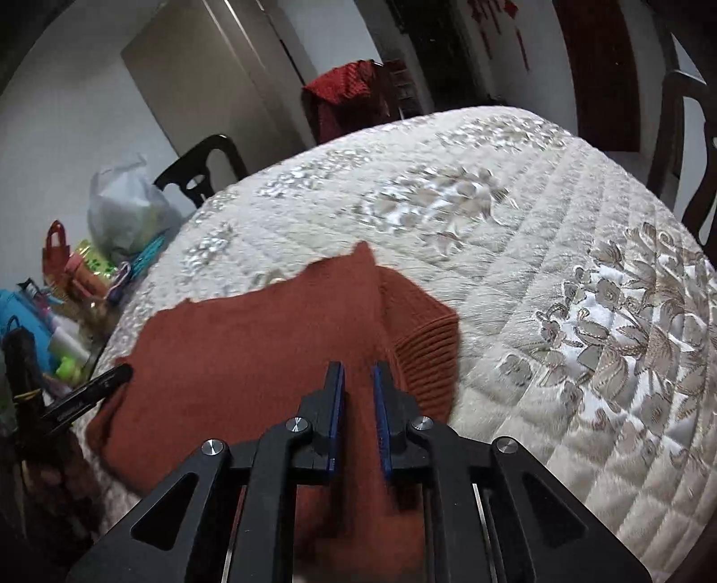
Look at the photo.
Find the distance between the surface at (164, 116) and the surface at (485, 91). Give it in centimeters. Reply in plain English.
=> Somewhere around 331.6 cm.
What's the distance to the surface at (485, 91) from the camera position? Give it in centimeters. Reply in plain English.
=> The depth is 233.5 cm.
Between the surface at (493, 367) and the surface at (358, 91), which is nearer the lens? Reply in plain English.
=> The surface at (493, 367), by the look of it.
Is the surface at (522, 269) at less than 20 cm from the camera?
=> yes
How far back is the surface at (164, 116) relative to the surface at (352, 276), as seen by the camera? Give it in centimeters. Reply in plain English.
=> About 67.3 cm further away.
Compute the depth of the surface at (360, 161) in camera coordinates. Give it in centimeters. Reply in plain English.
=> Depth: 39.0 cm.
